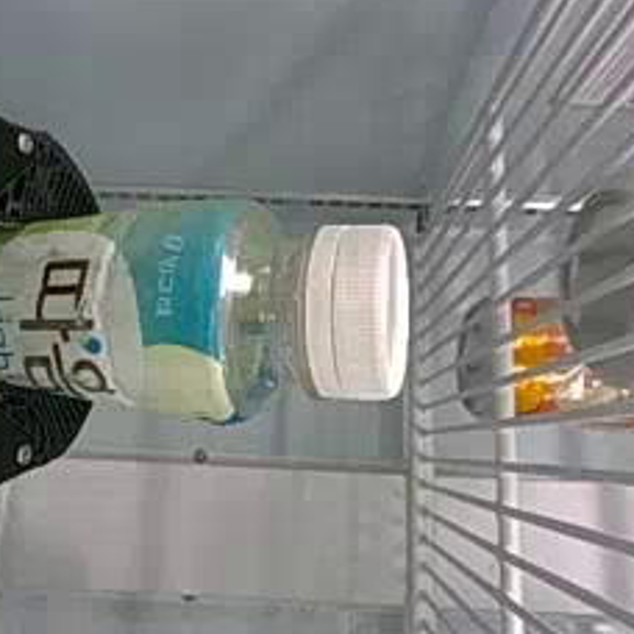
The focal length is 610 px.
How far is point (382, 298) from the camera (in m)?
0.119
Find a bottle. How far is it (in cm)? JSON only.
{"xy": [157, 307], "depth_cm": 12.6}
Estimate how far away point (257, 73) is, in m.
0.299
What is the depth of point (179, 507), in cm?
41.0
